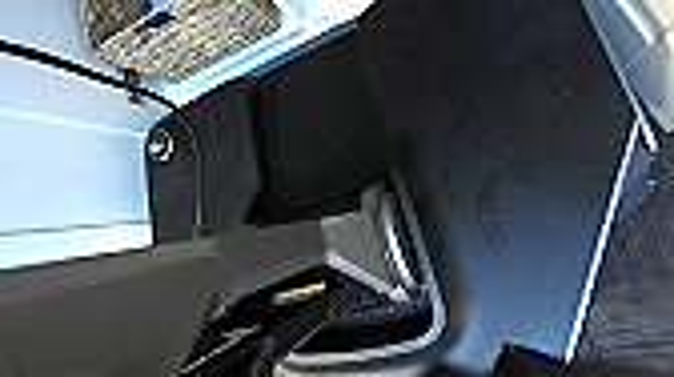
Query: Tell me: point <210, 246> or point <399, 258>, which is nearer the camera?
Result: point <210, 246>
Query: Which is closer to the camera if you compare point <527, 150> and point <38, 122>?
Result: point <527, 150>
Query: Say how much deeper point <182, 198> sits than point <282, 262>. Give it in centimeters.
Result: 35.3
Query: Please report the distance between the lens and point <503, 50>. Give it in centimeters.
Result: 37.8
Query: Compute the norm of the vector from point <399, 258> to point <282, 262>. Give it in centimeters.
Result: 15.2
